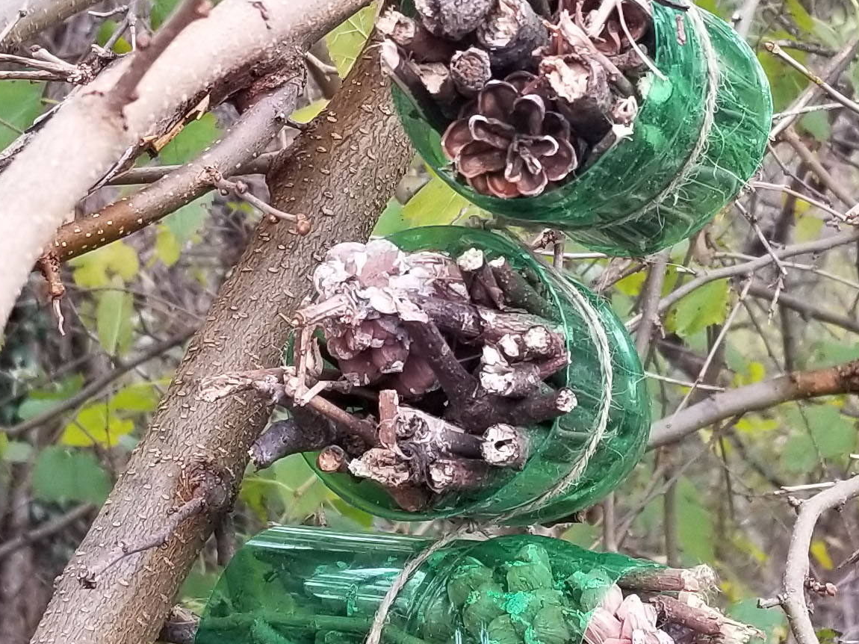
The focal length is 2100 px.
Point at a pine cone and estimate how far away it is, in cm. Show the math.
Position in the image: (378, 308)
Endpoints: (355, 382), (396, 246)
Apparent span = sqrt((396 - 355)**2 + (382 - 246)**2) = 142 px
Actual span ~ 5.1 cm
Depth = focal length * actual span / apparent span = 2100 * 5.1 / 142 = 75.4 cm
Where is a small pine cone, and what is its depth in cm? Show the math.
Position in the image: (510, 140)
Endpoints: (445, 132), (577, 152)
Apparent span = sqrt((577 - 445)**2 + (152 - 132)**2) = 134 px
Actual span ~ 4.8 cm
Depth = focal length * actual span / apparent span = 2100 * 4.8 / 134 = 75.2 cm
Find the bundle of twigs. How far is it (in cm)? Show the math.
Position in the image: (417, 372)
Endpoints: (270, 395), (565, 348)
Apparent span = sqrt((565 - 270)**2 + (395 - 348)**2) = 299 px
Actual span ~ 11.0 cm
Depth = focal length * actual span / apparent span = 2100 * 11.0 / 299 = 77.3 cm
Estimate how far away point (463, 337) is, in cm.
78.3
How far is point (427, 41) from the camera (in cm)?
74.9
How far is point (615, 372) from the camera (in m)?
0.831
